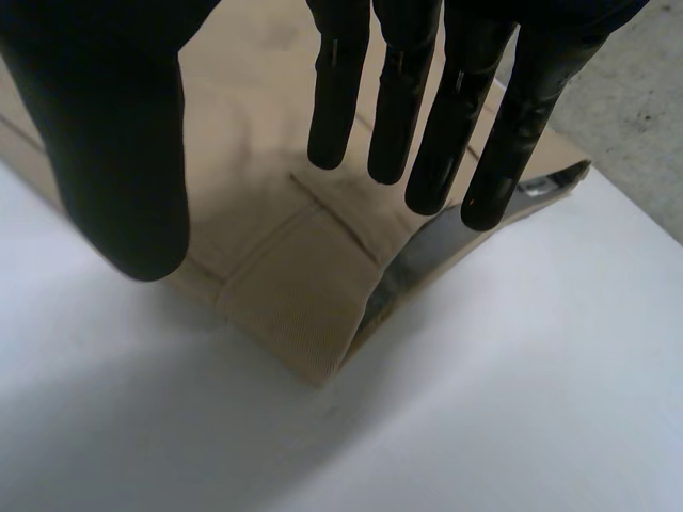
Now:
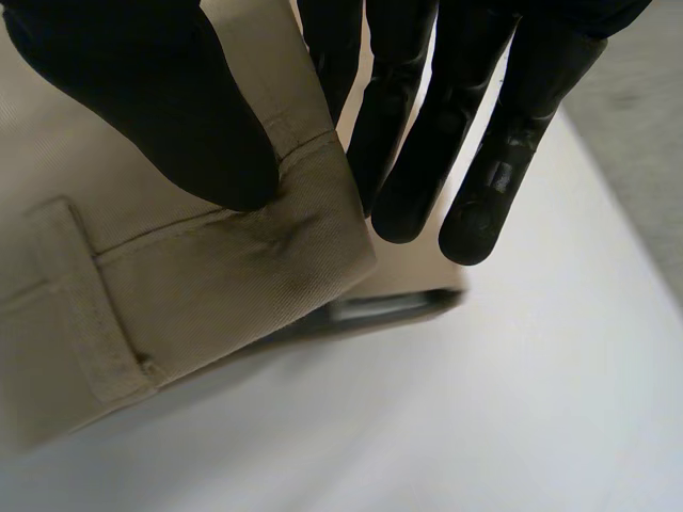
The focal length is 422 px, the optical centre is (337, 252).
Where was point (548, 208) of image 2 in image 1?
[594, 249]
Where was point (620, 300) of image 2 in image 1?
out of view
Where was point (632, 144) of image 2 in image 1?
[665, 167]
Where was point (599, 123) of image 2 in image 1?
[617, 152]
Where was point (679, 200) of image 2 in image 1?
out of view
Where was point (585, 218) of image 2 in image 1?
[640, 256]
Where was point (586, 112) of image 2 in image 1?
[599, 145]
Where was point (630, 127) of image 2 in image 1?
[656, 149]
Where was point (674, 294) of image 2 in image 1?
out of view
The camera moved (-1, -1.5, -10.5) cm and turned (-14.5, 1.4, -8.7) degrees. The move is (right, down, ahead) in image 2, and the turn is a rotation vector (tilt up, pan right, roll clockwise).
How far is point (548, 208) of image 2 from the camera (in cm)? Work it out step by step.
In image 1: (594, 249)
Lens distortion: small
Corrected for the turn = (594, 249) rotated by (14.5, -1.4, 8.7) degrees = (591, 180)
Shift in x = 591 - 548 = 43 px
Pixels from centre = 591 - 337 = 254 px
Depth = (focal length * move right - pixels from centre * move ahead) / shift = (422 * (-1) - 254 * (-10.5)) / 43 = (-422 - (-2667)) / 43 = 2245 / 43 = 52.2 cm
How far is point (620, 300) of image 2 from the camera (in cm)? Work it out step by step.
In image 1: out of view, so can't triangulate
Estimated depth ~ 52.2 cm
